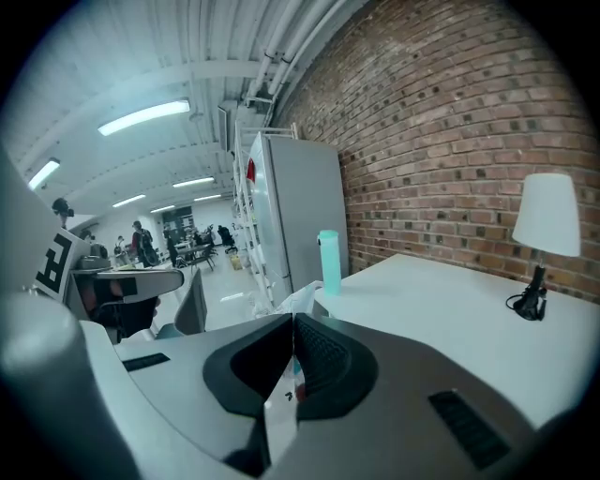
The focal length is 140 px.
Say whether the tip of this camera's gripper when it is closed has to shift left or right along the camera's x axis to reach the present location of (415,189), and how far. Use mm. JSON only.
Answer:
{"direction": "right", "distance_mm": 597}

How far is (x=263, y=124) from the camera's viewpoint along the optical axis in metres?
1.756

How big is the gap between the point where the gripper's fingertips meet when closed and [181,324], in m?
0.604

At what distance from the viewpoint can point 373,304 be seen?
39.0cm

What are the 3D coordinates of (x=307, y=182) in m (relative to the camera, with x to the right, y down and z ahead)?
(0.061, -0.358, 0.808)

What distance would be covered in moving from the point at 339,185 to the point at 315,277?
0.651m

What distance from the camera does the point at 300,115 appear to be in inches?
48.03

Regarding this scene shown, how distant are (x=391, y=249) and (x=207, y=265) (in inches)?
162.82

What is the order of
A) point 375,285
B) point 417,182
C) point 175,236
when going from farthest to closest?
point 175,236, point 417,182, point 375,285

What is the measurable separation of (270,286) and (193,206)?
12.723ft

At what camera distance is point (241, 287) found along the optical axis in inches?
86.17

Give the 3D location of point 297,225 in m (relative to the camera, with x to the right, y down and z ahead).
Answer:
(-0.001, -0.095, 0.812)

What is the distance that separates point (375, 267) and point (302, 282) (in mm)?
446

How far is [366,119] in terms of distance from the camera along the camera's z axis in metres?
0.663

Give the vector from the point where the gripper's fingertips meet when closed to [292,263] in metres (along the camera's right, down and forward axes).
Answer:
(-0.022, 0.077, 0.720)

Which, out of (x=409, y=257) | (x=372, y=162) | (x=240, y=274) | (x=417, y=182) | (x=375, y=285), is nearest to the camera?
(x=375, y=285)

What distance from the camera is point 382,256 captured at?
84.0cm

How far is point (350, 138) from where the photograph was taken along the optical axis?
0.819 meters

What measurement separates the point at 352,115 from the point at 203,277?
11.624 ft

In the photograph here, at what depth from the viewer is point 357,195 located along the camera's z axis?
2.994 feet

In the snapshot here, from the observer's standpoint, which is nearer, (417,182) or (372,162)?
(417,182)

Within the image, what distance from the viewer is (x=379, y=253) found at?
857 millimetres

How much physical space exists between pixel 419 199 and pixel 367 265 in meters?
0.566

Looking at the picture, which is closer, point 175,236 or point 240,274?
point 240,274

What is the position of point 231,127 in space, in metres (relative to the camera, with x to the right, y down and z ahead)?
(-1.049, -1.812, 1.737)

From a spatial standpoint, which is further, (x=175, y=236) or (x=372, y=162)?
(x=175, y=236)

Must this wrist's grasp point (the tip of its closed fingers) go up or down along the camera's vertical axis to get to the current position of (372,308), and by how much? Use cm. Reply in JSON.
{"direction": "down", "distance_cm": 14.8}
